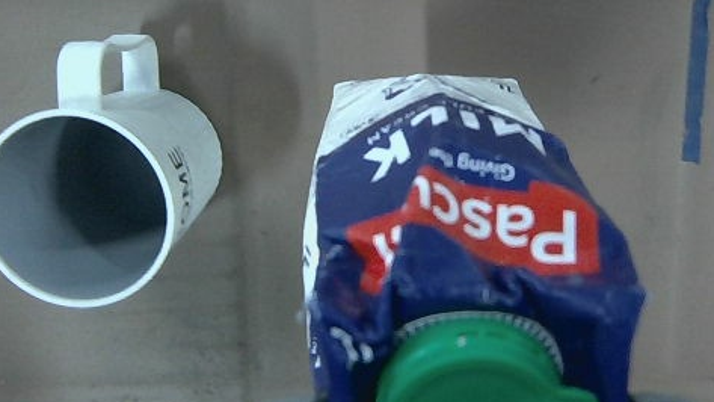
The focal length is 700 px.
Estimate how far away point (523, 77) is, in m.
0.38
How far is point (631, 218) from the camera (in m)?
0.39
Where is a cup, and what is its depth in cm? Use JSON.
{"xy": [89, 188], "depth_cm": 37.2}
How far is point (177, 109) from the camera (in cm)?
34.5
